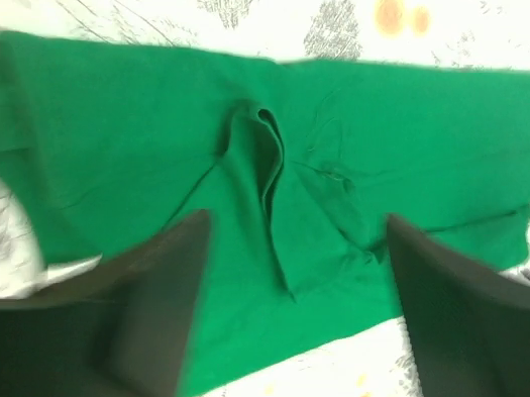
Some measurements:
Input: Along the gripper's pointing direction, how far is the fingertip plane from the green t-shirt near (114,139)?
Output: 64 millimetres
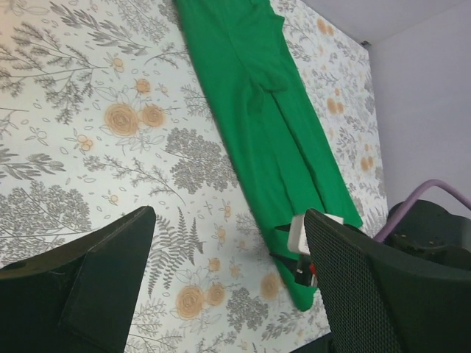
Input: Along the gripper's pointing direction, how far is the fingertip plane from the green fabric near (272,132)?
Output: 300 millimetres
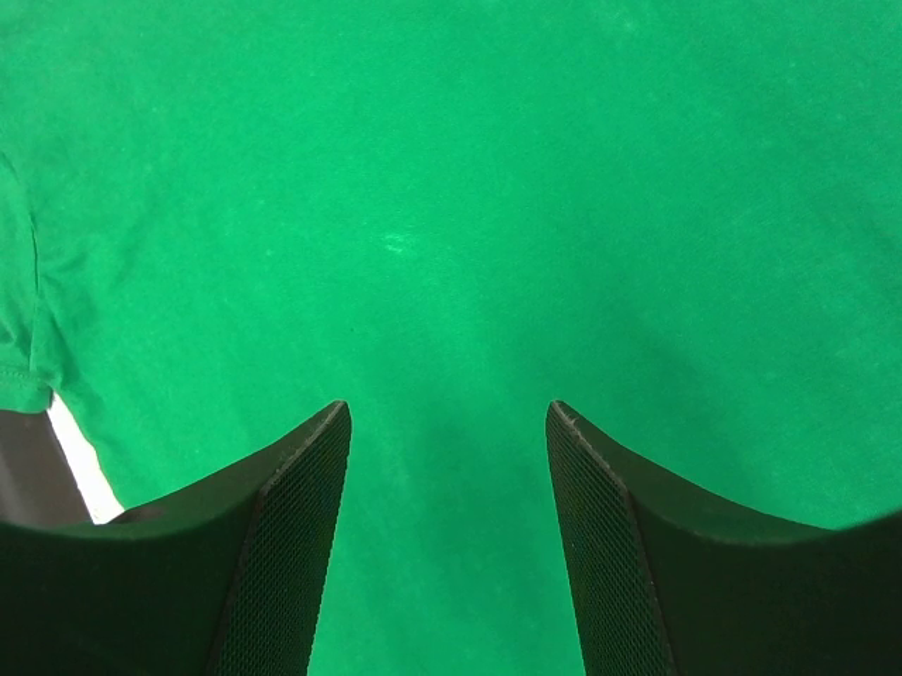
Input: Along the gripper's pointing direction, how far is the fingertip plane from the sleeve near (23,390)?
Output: 94 millimetres
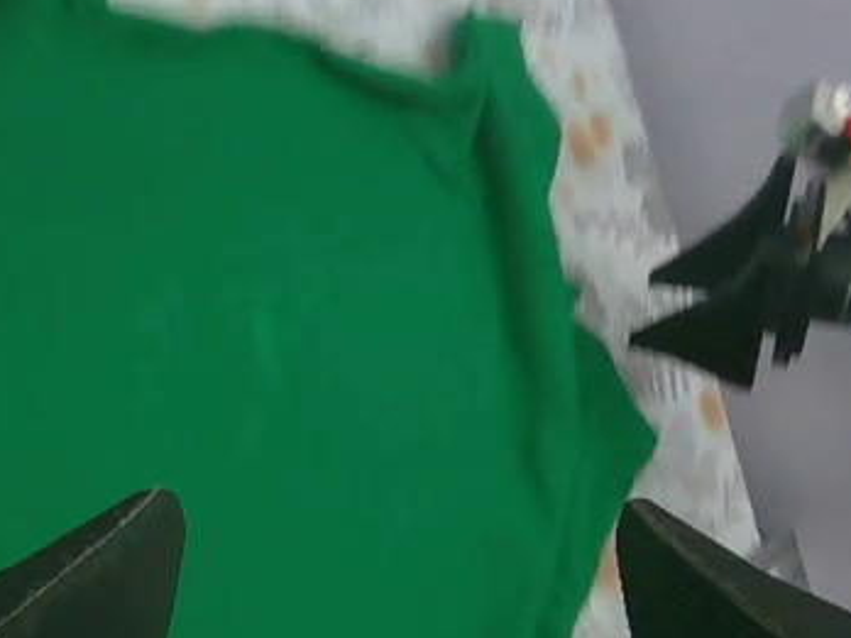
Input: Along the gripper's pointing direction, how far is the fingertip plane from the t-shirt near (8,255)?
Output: 197 millimetres
